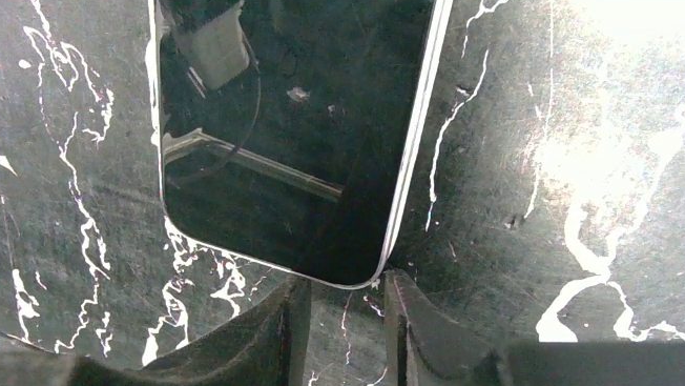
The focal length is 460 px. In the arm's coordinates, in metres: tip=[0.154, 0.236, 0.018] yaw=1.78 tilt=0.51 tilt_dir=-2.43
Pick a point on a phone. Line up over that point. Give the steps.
Phone: at (298, 47)
Where the gripper would land: (351, 269)
Error right in the image ≈ -0.005 m
Error up in the image ≈ 0.072 m
Image right, in the arm's axes = (cos(yaw), sin(yaw)) = (cos(1.78), sin(1.78)) = (-0.208, 0.978)
Image up, in the arm's axes = (-sin(yaw), cos(yaw)) = (-0.978, -0.208)
Move = error right × image right + error up × image up = -0.005 × (-0.208, 0.978) + 0.072 × (-0.978, -0.208) = (-0.069, -0.020) m
New position = tip + move = (0.154, 0.236) + (-0.069, -0.020) = (0.085, 0.216) m
Distance to move = √((-0.069)² + (-0.020)²) = 0.072 m
Already lined up (within 0.02 m)? 0.072 ≥ 0.02, so no
